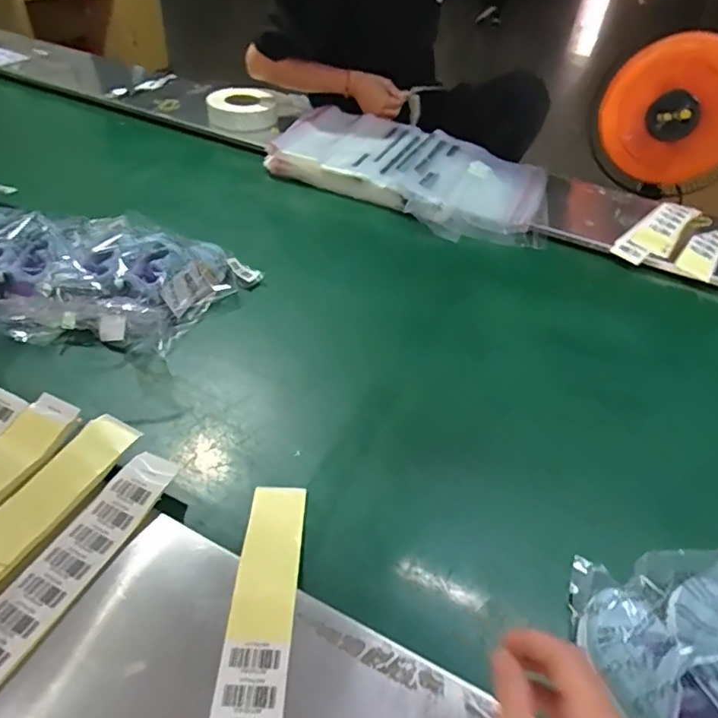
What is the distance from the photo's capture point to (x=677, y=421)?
0.72m

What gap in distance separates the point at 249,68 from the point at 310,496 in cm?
96.4

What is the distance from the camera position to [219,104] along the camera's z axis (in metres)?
1.18

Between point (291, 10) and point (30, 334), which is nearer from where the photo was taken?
point (30, 334)

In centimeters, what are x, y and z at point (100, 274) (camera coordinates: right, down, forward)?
(-33.6, -11.0, 69.8)

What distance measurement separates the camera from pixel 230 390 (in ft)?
2.11

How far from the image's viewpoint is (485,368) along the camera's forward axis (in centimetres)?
72.4

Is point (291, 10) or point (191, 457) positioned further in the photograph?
point (291, 10)

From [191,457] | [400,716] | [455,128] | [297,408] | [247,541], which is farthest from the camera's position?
[455,128]

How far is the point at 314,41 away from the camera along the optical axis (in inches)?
46.70

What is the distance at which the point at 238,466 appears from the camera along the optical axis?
22.61 inches

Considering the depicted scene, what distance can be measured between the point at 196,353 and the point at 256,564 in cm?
31.7

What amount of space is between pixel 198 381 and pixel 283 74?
2.688 feet

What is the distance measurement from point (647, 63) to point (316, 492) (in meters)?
1.06

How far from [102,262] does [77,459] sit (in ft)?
0.99

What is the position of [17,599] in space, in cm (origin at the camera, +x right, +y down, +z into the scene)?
(-26.7, 18.9, 42.2)

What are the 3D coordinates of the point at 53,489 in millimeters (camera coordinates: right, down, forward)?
(-278, 119, 490)

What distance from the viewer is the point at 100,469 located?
50.6cm

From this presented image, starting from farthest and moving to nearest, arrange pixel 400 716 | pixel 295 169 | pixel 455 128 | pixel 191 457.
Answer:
1. pixel 455 128
2. pixel 295 169
3. pixel 191 457
4. pixel 400 716

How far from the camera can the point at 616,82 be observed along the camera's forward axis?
1.12m

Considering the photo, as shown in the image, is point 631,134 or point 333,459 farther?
point 631,134

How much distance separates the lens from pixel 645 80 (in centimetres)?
105.3

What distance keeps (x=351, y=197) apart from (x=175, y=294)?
44.6 centimetres
